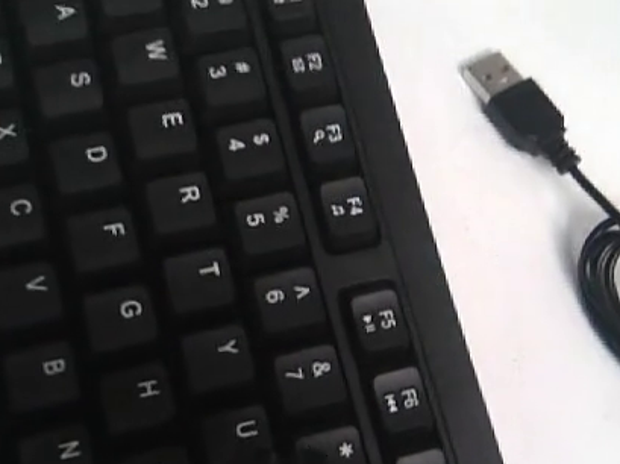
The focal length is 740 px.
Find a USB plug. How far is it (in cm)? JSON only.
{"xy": [517, 106], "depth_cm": 20.6}
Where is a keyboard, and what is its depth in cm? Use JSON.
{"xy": [117, 246], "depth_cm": 17.0}
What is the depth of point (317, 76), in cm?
18.3
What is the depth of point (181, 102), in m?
0.179
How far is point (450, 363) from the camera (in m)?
0.173
